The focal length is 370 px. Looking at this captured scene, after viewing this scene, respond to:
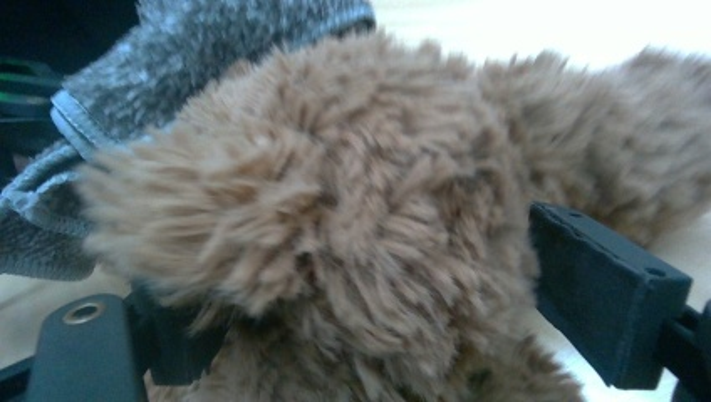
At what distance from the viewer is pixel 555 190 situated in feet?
0.342

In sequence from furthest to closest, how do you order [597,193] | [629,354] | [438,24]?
1. [438,24]
2. [597,193]
3. [629,354]

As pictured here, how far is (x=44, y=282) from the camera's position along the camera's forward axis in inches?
11.33

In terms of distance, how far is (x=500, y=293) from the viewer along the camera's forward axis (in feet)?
0.262

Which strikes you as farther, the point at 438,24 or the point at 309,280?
the point at 438,24

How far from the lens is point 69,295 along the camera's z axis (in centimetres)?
26.1

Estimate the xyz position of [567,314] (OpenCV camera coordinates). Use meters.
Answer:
(0.050, 0.027, 0.085)

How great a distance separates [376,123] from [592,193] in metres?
0.074

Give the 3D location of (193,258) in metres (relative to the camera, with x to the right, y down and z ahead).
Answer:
(-0.033, 0.012, 0.075)

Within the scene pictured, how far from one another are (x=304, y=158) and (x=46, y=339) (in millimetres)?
57

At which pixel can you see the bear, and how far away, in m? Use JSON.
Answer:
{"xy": [352, 226], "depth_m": 0.079}

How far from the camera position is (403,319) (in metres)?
0.075

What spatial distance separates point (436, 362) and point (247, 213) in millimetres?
51

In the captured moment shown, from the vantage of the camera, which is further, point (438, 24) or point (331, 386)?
point (438, 24)

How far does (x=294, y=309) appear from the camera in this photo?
0.079 meters

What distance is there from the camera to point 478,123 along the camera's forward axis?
0.085 metres

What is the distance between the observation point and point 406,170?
0.082 meters

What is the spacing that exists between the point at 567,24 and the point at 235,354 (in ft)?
1.110
